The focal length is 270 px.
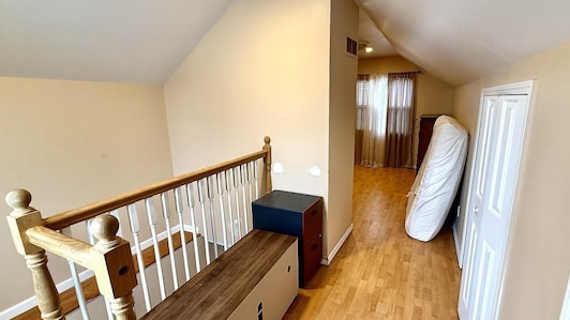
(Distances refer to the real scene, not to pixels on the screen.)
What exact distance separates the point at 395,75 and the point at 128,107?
5.06 m

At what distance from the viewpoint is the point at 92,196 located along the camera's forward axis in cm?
271

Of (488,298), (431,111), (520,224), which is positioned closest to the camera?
(520,224)

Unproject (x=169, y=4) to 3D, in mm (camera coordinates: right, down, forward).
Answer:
(-915, -1256, 2277)

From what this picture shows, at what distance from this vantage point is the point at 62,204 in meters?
2.51

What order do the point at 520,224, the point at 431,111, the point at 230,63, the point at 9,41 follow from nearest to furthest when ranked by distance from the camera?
the point at 520,224
the point at 9,41
the point at 230,63
the point at 431,111

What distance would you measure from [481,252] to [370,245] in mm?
1451

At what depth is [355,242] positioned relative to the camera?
118 inches

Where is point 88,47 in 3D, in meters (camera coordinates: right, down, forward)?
(-1.52, -0.88, 2.26)

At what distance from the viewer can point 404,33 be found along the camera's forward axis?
8.60ft

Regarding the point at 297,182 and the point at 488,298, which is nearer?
the point at 488,298

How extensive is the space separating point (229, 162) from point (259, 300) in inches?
40.5

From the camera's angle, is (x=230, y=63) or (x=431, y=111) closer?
(x=230, y=63)

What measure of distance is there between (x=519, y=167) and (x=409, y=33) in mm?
1823

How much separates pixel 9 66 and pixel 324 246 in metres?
2.83

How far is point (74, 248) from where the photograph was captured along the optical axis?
90 centimetres

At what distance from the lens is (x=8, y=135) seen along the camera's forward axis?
219cm

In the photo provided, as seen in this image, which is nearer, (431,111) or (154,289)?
(154,289)

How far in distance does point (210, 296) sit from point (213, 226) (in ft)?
2.01

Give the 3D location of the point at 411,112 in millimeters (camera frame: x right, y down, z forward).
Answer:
(2814, -1037, 5693)

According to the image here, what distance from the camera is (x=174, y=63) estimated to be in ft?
9.57

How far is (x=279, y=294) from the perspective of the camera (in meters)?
1.90

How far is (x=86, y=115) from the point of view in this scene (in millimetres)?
2636
